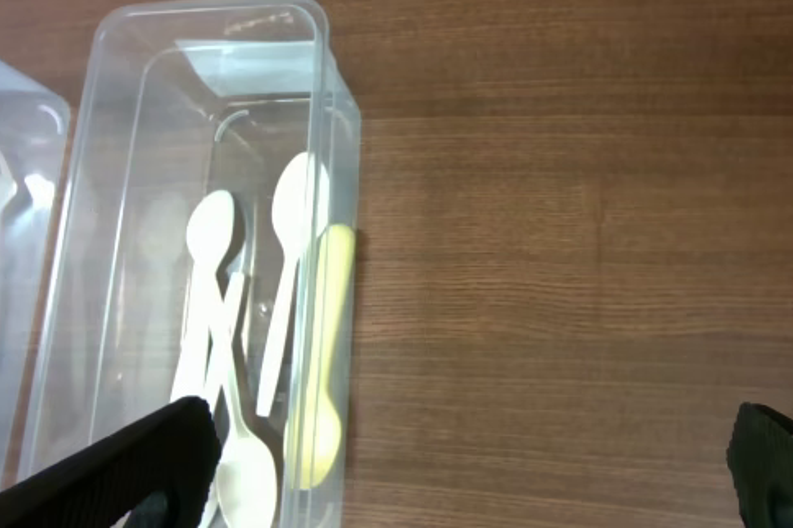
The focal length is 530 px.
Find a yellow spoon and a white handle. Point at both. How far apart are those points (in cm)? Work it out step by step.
Yellow spoon: at (321, 422), depth ≈ 31.5 cm
White handle: at (285, 304), depth ≈ 34.6 cm
Offset across the image ≈ 7.3 cm
Depth offset = 34.6 - 31.5 = 3.1 cm
Total distance = √(offset across the image² + depth offset²) = √(7.3² + 3.1²) = 7.9 cm
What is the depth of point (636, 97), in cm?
35.9
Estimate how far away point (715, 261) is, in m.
0.33
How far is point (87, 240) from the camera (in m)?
0.29
